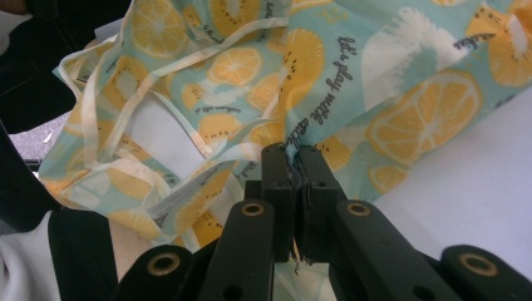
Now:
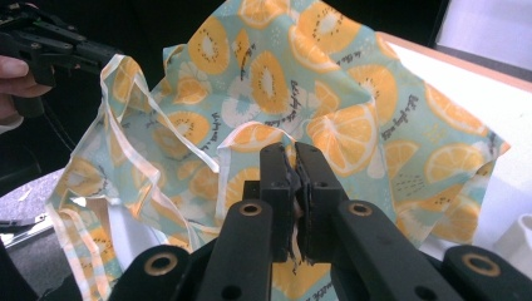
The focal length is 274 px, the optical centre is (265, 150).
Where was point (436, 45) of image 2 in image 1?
out of view
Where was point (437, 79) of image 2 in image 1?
out of view
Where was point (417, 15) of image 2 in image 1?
out of view
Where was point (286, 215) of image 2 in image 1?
on the gripper
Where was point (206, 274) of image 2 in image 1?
on the gripper
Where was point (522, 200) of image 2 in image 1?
out of view
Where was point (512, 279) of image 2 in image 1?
on the gripper
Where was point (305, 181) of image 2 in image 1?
on the gripper
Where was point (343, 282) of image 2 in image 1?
on the gripper
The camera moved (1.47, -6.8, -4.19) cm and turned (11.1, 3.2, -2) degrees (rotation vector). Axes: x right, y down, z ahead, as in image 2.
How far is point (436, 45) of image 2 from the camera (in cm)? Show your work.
In image 1: out of view, so can't triangulate
Depth by eye ≈ 167.6 cm
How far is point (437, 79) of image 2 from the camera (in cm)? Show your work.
In image 1: out of view, so can't triangulate
Depth by eye ≈ 38.5 cm
